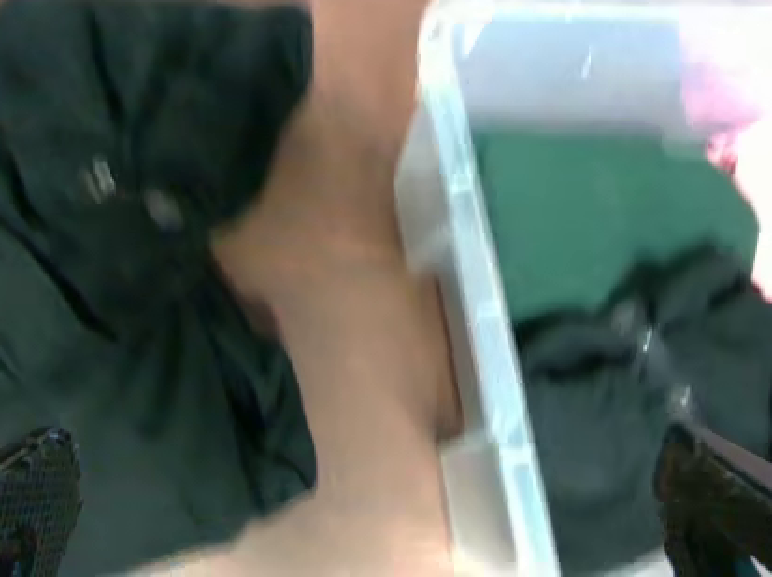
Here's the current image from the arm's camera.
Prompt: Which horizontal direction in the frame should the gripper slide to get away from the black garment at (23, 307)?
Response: right

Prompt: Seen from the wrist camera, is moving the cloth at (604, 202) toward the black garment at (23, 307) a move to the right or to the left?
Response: left

